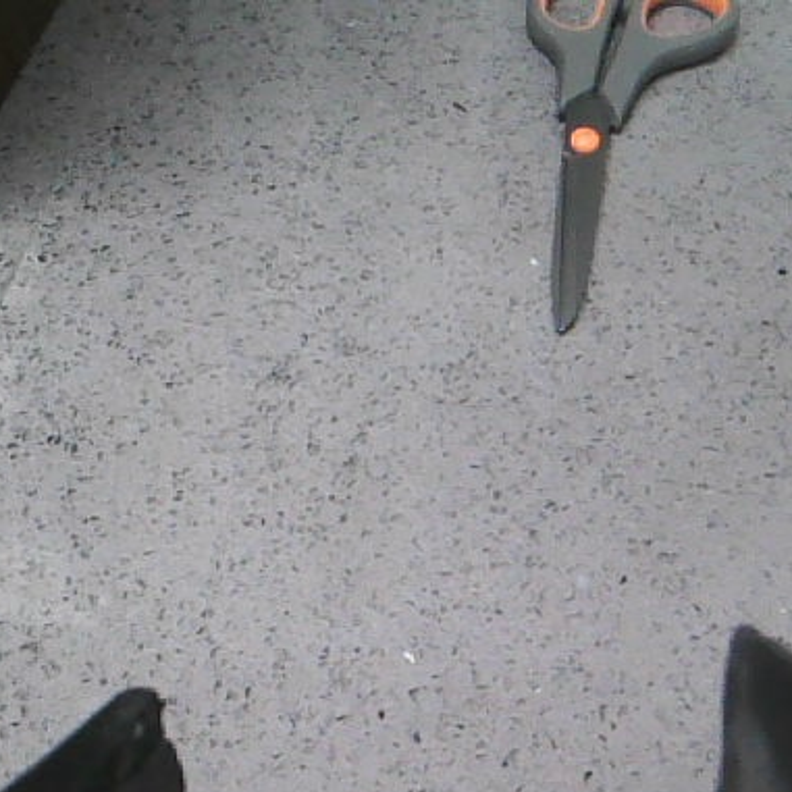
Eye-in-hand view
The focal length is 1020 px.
- Based on the wrist camera, what up or down move of the end effector aligns it with the scissors in centimeters? Format: JSON Count up as positive.
- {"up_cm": 8.2}
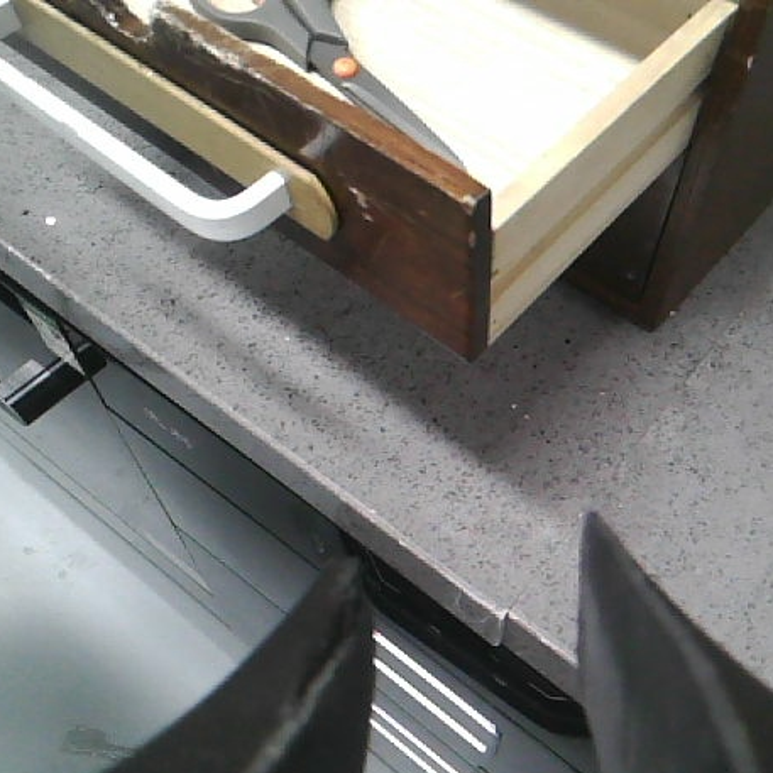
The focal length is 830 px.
- Based on the wrist camera, what up or down move of the end effector aligns it with the scissors in centimeters? Format: JSON Count up as positive.
- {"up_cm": 8.8}
